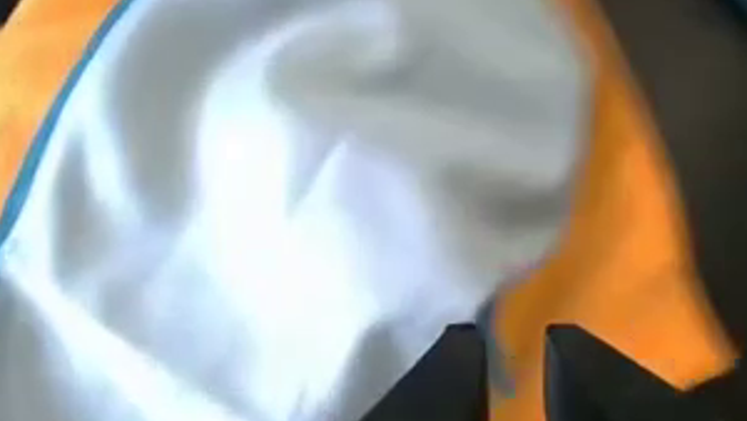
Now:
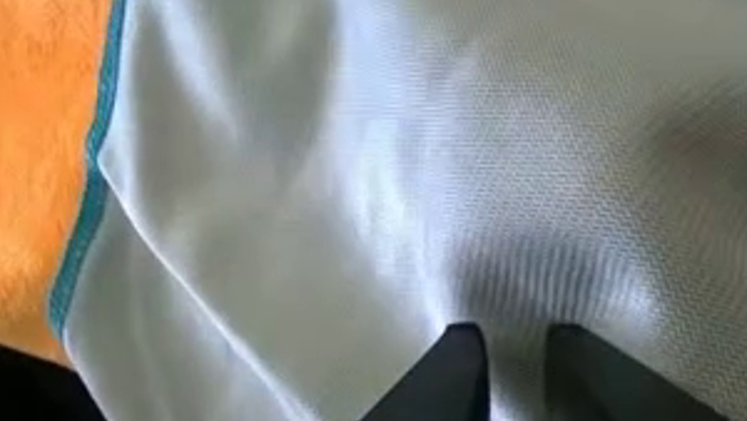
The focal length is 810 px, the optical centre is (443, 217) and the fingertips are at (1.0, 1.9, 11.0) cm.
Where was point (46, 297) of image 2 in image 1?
out of view
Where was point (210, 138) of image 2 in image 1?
[110, 232]
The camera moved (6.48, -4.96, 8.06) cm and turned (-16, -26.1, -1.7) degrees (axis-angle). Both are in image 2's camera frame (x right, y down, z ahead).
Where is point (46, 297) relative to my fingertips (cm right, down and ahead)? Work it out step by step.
Match in image 1: out of view, so can't triangulate
Depth ≈ 20.4 cm
Right of the camera = (x - centre x) · depth / focal length = (46 - 443) · 20.4 / 810 = -10.0 cm
Down from the camera = (y - centre y) · depth / focal length = (297 - 217) · 20.4 / 810 = 2.0 cm
Offset = (right, down, depth) - fingertips = (-10.0, 2.0, 20.4) - (1.0, 1.9, 11.0) = (-11.0, 0.1, 9.4) cm
Between the fingers? no
